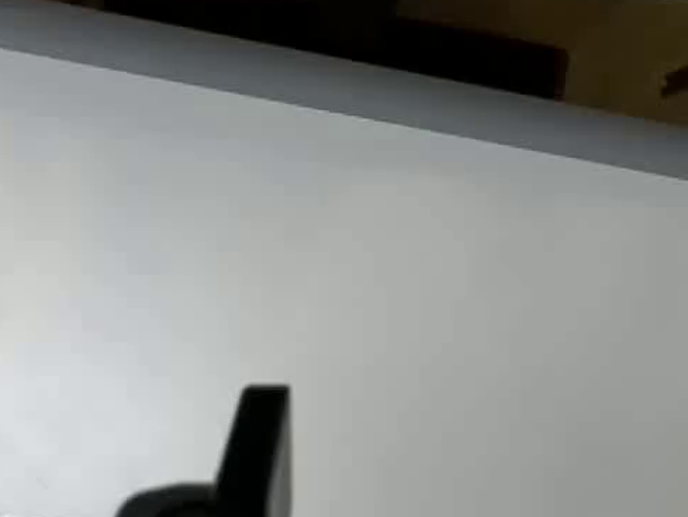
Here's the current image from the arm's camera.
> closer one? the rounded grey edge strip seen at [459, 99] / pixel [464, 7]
the rounded grey edge strip seen at [459, 99]
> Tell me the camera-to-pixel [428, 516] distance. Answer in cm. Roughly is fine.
around 67cm
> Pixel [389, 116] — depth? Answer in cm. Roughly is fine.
around 66cm
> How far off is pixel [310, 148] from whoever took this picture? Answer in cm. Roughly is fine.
around 65cm
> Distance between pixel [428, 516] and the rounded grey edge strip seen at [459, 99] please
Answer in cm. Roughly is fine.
around 27cm
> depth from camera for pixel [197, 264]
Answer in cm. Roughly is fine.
around 65cm
